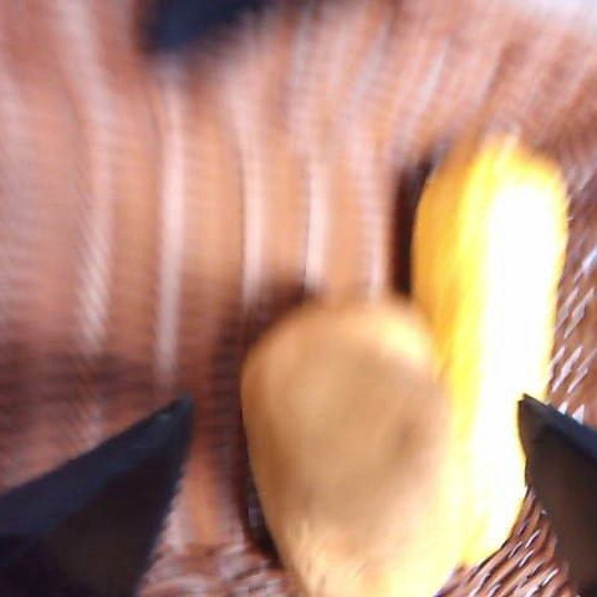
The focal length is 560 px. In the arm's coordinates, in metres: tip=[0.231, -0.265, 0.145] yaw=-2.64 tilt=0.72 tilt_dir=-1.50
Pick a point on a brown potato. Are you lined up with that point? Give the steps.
Brown potato: pixel (347, 411)
Spot straight below the gripper: (318, 422)
Gap right in the image ≈ 0.007 m
Gap up in the image ≈ 0.003 m
Image right, in the arm's axes = (cos(yaw), sin(yaw)) = (cos(-2.64), sin(-2.64)) = (-0.877, -0.481)
Image up, in the arm's axes = (-sin(yaw), cos(yaw)) = (0.481, -0.877)
Move = gap right × image right + gap up × image up = 0.007 × (-0.877, -0.481) + 0.003 × (0.481, -0.877) = (-0.005, -0.006) m
New position = tip + move = (0.231, -0.265) + (-0.005, -0.006) = (0.226, -0.271) m
Distance to move = √((-0.005)² + (-0.006)²) = 0.008 m
Lined up (within 0.02 m)? 0.008 < 0.02, so yes
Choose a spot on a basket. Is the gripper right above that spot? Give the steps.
Basket: pixel (151, 204)
Spot straight below the gripper: (318, 422)
Gap right in the image ≈ -0.051 m
Gap up in the image ≈ 0.070 m
Image right, in the arm's axes = (cos(yaw), sin(yaw)) = (cos(-2.64), sin(-2.64)) = (-0.877, -0.481)
Image up, in the arm's axes = (-sin(yaw), cos(yaw)) = (0.481, -0.877)
Move = gap right × image right + gap up × image up = -0.051 × (-0.877, -0.481) + 0.070 × (0.481, -0.877) = (0.078, -0.037) m
New position = tip + move = (0.231, -0.265) + (0.078, -0.037) = (0.309, -0.302) m
Distance to move = √(0.078² + (-0.037)²) = 0.086 m
Lined up (within 0.02 m)? 0.086 ≥ 0.02, so no
